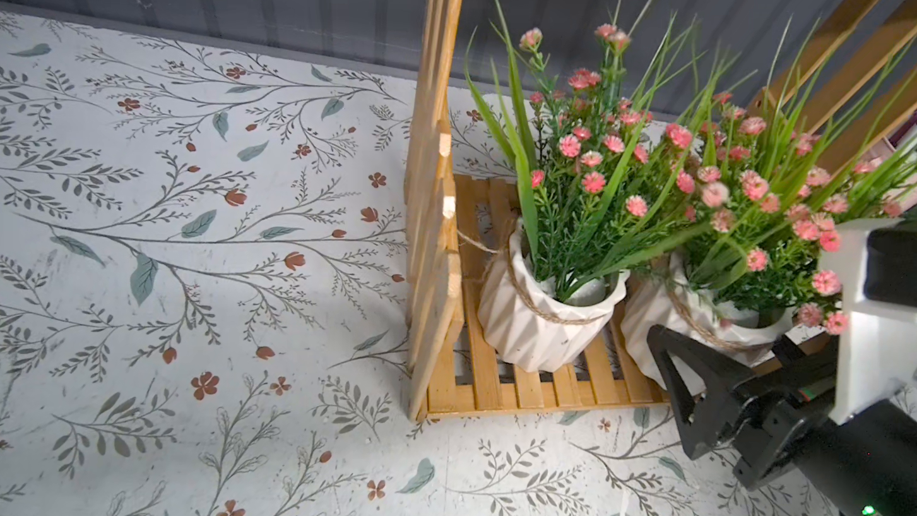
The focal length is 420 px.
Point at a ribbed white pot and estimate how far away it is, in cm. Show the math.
Pixel: (533, 342)
Edges: (485, 278), (599, 332)
Size in pixels = sqrt((599 - 485)^2 + (332 - 278)^2) = 126 px
Actual size ≈ 8.6 cm
Depth = focal length * actual size / size in pixels = 420 * 8.6 / 126 = 28.7 cm
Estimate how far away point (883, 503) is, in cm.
20.7
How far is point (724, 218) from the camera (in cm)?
22.8
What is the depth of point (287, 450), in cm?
27.4
